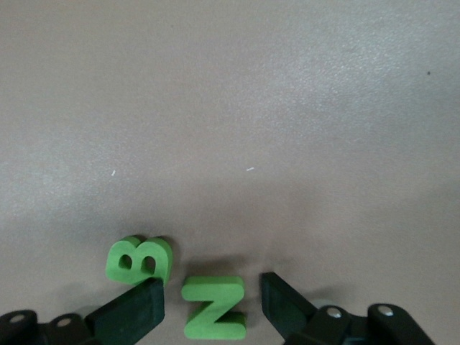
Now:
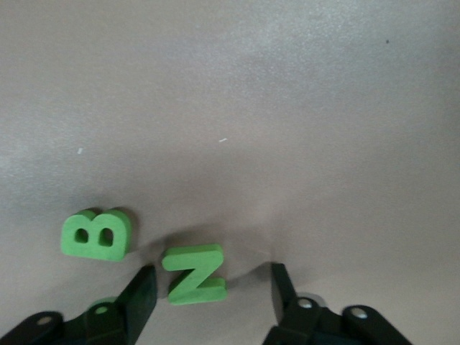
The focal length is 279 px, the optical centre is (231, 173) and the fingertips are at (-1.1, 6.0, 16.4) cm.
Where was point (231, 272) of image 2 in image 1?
[252, 309]
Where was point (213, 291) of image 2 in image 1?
[232, 328]
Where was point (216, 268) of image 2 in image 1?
[236, 303]
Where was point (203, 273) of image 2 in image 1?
[222, 307]
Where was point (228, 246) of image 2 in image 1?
[250, 280]
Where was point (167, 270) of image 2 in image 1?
[186, 300]
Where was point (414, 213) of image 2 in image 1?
out of view
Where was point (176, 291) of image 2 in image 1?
[192, 323]
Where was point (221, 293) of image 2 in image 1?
[240, 331]
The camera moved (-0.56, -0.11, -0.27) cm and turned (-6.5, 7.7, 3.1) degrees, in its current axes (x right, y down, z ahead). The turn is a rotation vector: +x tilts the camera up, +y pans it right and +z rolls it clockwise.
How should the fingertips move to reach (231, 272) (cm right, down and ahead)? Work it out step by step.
Match in image 1: (252, 309)
Lens distortion: small
Corrected for the turn = (252, 309) rotated by (6.5, -7.7, -3.1) degrees = (220, 271)
Disparity in x = 220 - 231 = -11 px
Pixels from centre = 220 - 231 = -11 px
Depth = (focal length * move right - pixels from centre * move ahead) / disparity = (279 * (-0.56) - (-11) * (-0.27)) / (-11) = (-156.24 - 2.97) / (-11) = -159.21 / (-11) = 14.5 cm
Right of the camera = (x - centre x) * depth / focal length = (231 - 231) * 14.5 / 279 = 0.0 cm
Down from the camera = (y - centre y) * depth / focal length = (272 - 173) * 14.5 / 279 = 5.1 cm
From the fingertips = (right, down, depth) - fingertips = (0.0, 5.1, 14.5) - (-1.1, 6.0, 16.4) = (1.1, -0.9, -1.9) cm
Between the fingers? yes
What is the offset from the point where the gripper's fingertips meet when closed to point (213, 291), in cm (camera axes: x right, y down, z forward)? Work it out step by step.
Match in image 1: (232, 328)
Lens distortion: small
Corrected for the turn = (232, 328) rotated by (6.5, -7.7, -3.1) degrees = (202, 290)
Disparity in x = 202 - 213 = -11 px
Pixels from centre = 202 - 231 = -29 px
Depth = (focal length * move right - pixels from centre * move ahead) / disparity = (279 * (-0.56) - (-29) * (-0.27)) / (-11) = (-156.24 - 7.83) / (-11) = -164.07 / (-11) = 14.9 cm
Right of the camera = (x - centre x) * depth / focal length = (213 - 231) * 14.9 / 279 = -1.0 cm
Down from the camera = (y - centre y) * depth / focal length = (291 - 173) * 14.9 / 279 = 6.3 cm
From the fingertips = (right, down, depth) - fingertips = (-1.0, 6.3, 14.9) - (-1.1, 6.0, 16.4) = (0.1, 0.3, -1.5) cm
Between the fingers? yes
